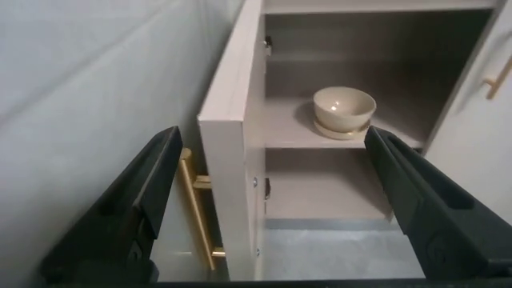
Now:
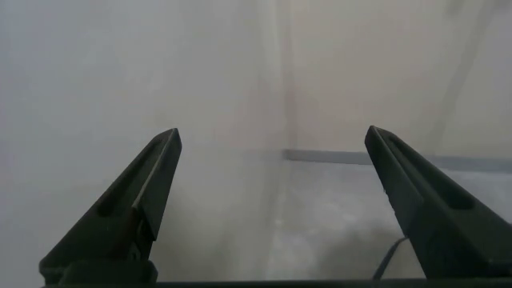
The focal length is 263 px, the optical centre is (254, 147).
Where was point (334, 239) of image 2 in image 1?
out of view
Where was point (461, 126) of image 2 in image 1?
hidden
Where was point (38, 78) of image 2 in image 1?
out of view
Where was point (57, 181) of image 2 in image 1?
out of view
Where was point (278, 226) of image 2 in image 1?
out of view
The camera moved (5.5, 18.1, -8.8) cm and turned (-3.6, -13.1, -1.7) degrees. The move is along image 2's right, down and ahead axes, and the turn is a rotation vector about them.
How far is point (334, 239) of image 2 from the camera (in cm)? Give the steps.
In image 1: out of view, so can't triangulate
Depth by eye ≈ 79.7 cm
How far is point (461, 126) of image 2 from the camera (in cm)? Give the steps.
In image 1: hidden, so can't triangulate
Depth by eye ≈ 71.5 cm
